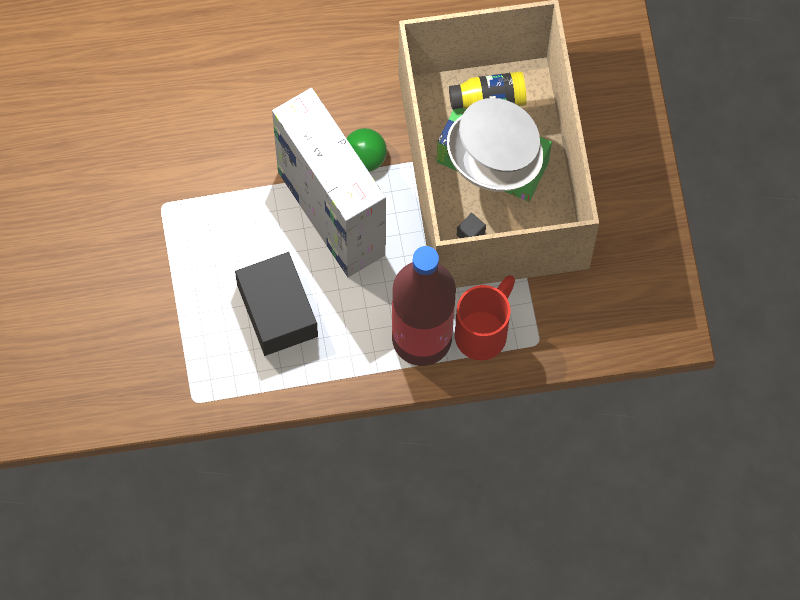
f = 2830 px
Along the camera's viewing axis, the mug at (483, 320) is 3.56 meters out.
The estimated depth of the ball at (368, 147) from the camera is 3.58 meters.
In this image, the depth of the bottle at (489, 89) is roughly 3.54 meters.
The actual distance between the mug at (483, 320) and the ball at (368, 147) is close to 0.26 meters.
